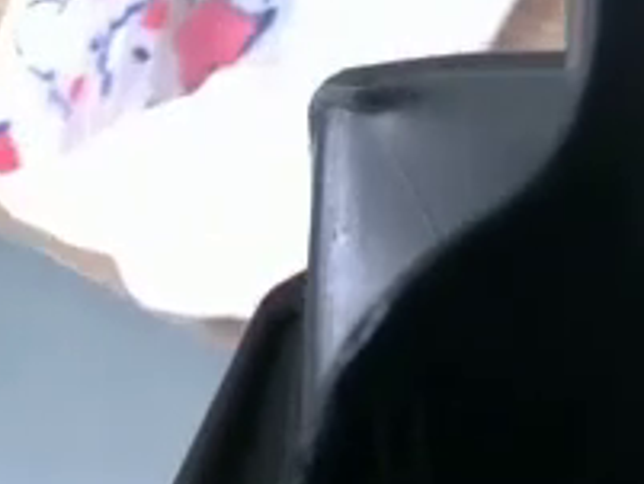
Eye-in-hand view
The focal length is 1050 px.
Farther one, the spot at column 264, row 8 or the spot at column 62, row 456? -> The spot at column 62, row 456.
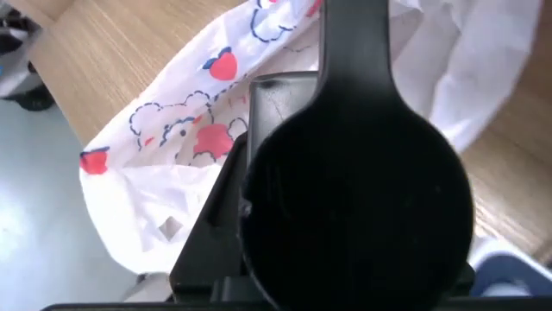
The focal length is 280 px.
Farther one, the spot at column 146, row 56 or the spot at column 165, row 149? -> The spot at column 146, row 56.
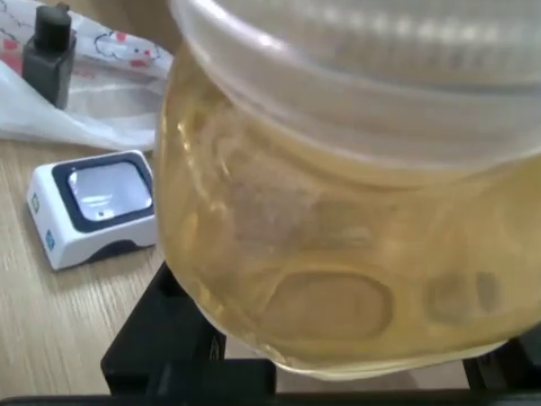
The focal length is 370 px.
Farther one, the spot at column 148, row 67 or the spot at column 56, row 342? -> The spot at column 148, row 67.
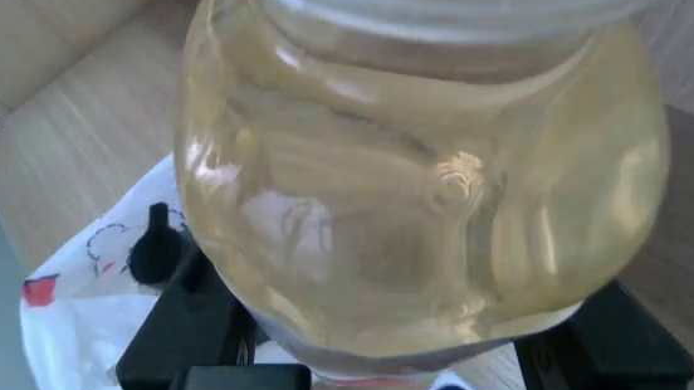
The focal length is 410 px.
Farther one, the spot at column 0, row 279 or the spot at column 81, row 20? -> The spot at column 0, row 279.
